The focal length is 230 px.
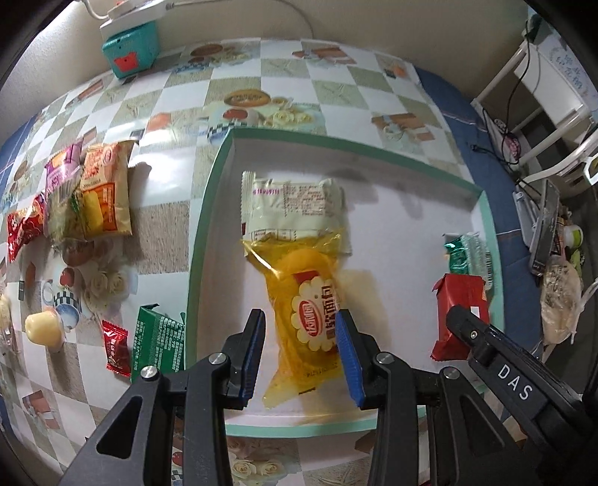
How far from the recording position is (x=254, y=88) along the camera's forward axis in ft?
0.705

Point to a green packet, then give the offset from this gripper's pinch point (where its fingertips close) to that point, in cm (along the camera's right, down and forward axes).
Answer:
[161,337], offset (-8.8, 1.7, -0.7)

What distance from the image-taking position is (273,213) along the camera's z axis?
15.6 cm

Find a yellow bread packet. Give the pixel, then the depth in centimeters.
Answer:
[307, 292], 12.1 centimeters

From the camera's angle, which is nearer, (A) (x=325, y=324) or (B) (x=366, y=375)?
(B) (x=366, y=375)

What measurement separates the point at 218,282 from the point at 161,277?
48 millimetres

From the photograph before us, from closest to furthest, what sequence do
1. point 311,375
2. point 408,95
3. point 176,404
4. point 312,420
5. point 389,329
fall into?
point 176,404 → point 311,375 → point 312,420 → point 389,329 → point 408,95

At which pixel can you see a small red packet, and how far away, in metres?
(118, 348), 0.121 metres

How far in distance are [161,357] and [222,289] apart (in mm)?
67

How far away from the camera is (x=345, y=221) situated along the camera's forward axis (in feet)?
0.613

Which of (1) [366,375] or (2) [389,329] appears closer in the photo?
(1) [366,375]

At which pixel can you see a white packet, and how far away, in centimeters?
[292, 202], 16.2 centimeters

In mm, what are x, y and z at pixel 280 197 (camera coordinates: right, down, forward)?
(-13, -43, 161)

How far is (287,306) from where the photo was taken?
0.117 metres

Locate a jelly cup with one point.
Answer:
(43, 329)

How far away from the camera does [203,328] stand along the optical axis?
14.8 centimetres

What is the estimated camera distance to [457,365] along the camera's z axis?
0.568 ft

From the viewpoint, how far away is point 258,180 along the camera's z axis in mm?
164

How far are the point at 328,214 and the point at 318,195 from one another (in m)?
0.016

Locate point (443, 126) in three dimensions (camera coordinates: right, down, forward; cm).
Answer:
(22.2, -19.9, 25.7)

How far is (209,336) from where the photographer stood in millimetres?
150

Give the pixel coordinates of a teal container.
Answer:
[131,49]

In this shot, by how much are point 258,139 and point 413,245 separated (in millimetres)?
166
